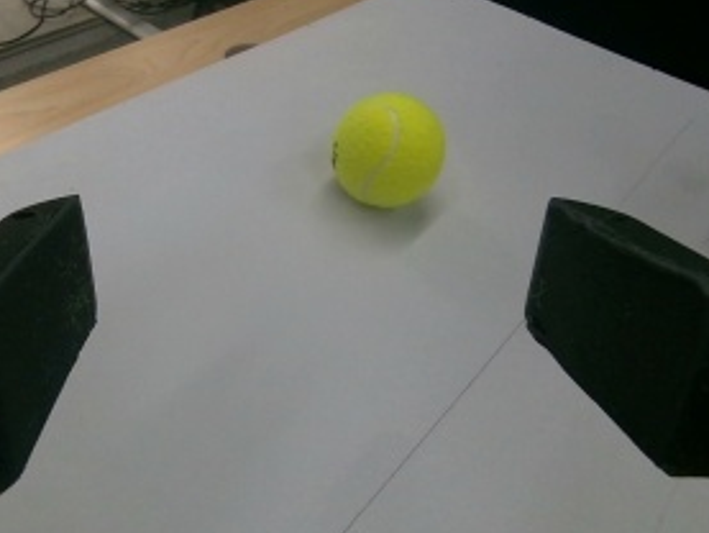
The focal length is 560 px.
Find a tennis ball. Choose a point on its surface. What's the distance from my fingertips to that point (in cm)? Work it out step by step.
Where the fingertips would meet: at (300, 252), depth: about 10.8 cm
Tennis ball: at (390, 149), depth: about 30.3 cm
Forward = object depth - fingertip depth = 30.3 - 10.8 = 19.5 cm
Right of the fingertips: about 5.7 cm
Down from the fingertips: about -6.4 cm
Straight-line distance = sqrt(forward^2 + right^2 + down^2) = sqrt(19.5^2 + 5.7^2 + (-6.4)^2) = 21.3 cm
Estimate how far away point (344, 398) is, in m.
0.256
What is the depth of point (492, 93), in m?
0.452
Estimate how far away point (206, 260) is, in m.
0.305
